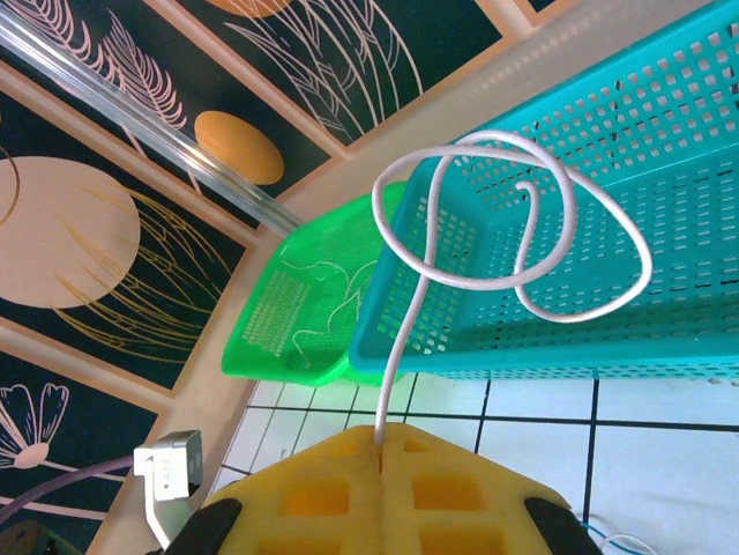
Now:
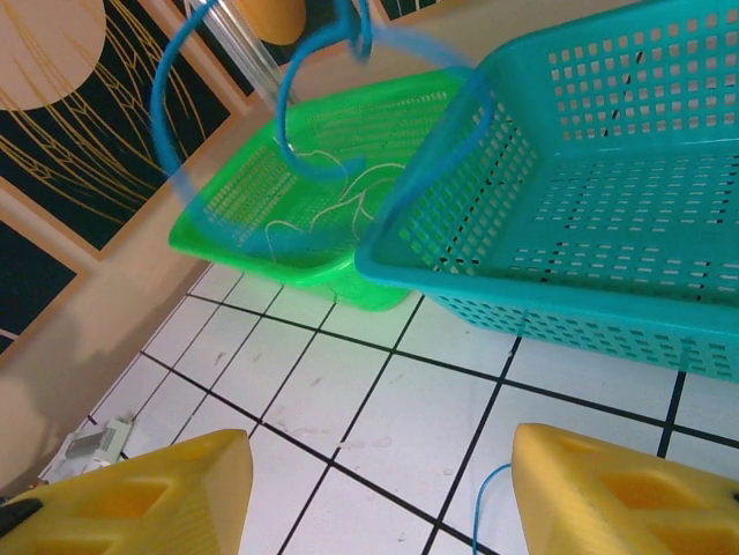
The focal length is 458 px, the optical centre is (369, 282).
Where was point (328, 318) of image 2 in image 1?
[356, 400]
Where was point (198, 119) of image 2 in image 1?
[221, 261]
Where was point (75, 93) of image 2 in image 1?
[128, 274]
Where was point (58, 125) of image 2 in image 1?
[121, 303]
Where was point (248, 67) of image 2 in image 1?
[250, 207]
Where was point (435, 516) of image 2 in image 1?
hidden
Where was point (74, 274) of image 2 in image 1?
[156, 415]
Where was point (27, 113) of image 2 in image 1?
[98, 302]
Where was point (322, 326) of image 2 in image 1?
[353, 407]
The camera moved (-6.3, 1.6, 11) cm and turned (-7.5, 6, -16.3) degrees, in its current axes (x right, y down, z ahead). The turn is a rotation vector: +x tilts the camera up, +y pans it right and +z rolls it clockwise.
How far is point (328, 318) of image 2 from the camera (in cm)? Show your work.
In image 1: (356, 400)
Lens distortion: small
Without the rotation = (356, 400) rotated by (7.5, -6, 16.3) degrees = (285, 325)
Parallax in x = 285 - 328 = -43 px
Pixels from centre = 285 - 369 = -84 px
Depth = (focal length * move right - pixels from centre * move ahead) / parallax = (458 * (-6.3) - (-84) * 11) / (-43) = (-2885.4 - (-924)) / (-43) = -1961.4 / (-43) = 45.6 cm
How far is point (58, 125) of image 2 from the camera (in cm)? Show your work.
In image 1: (121, 303)
Lens distortion: small
Without the rotation = (121, 303) rotated by (7.5, -6, 16.3) degrees = (65, 160)
Parallax in y = 160 - 125 = 35 px
Pixels from centre = 160 - 282 = -122 px
Depth = (focal length * move down - pixels from centre * move ahead) / parallax = (458 * 1.6 - (-122) * 11) / 35 = (732.8 - (-1342)) / 35 = 2074.8 / 35 = 59.3 cm
